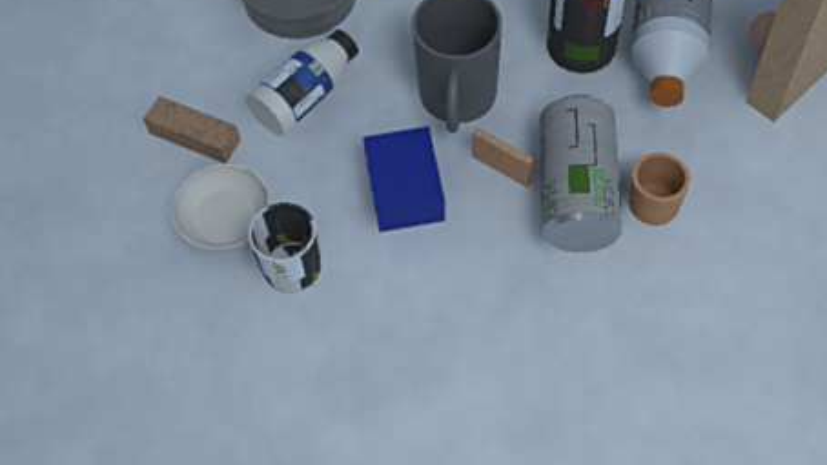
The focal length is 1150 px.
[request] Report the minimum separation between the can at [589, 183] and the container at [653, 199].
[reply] 1.0 centimeters
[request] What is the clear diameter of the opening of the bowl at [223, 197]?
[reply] 8.0 centimeters
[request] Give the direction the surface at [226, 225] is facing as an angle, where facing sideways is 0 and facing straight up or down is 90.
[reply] 90°
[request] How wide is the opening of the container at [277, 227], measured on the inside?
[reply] 4.9 centimeters
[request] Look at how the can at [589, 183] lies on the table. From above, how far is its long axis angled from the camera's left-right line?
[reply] 88°
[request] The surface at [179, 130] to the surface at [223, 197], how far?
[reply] 7.2 centimeters
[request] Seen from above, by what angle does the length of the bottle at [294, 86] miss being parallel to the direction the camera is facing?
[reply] 45°
